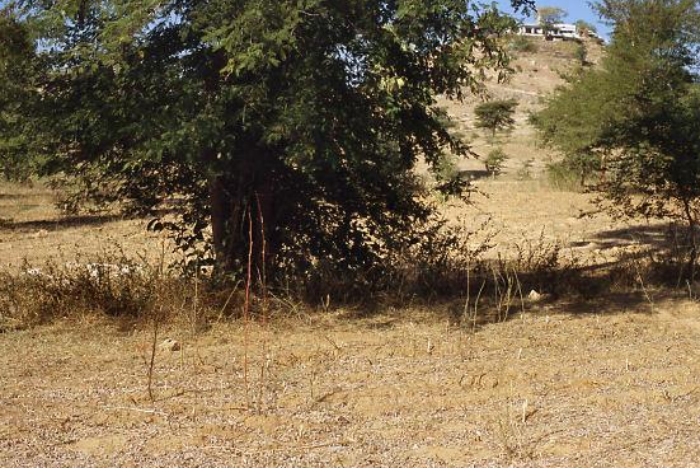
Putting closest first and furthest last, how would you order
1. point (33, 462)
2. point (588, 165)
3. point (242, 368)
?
1. point (33, 462)
2. point (242, 368)
3. point (588, 165)

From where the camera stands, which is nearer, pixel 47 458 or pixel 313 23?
pixel 47 458

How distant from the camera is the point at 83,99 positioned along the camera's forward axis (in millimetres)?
7375

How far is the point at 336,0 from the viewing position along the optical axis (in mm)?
7009

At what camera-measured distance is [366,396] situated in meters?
5.63

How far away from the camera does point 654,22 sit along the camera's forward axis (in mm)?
21449

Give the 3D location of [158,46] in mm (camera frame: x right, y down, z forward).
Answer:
(-1601, -1564, 7625)

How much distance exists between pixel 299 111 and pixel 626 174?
4.94 m

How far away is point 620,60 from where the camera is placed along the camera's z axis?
2146cm

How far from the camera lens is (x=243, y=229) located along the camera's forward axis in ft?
28.0

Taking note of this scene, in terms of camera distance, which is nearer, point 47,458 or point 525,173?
point 47,458

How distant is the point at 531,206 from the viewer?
2017cm

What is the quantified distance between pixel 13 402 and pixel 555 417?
3.22 m

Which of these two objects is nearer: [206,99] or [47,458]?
[47,458]

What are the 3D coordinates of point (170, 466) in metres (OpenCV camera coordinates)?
(-0.87, 1.13, 4.45)

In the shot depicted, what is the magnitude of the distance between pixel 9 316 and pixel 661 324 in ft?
18.5

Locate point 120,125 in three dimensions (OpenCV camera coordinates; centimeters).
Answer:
(-185, -87, 734)

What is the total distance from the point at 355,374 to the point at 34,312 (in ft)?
10.6

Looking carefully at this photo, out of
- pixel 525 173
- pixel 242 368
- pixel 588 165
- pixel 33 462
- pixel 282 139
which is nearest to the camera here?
pixel 33 462

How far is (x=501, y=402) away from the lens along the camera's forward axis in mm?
5504

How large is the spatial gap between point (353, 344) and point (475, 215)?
12231mm

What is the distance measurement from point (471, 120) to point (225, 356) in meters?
55.3

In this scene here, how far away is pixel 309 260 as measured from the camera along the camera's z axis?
28.8 ft
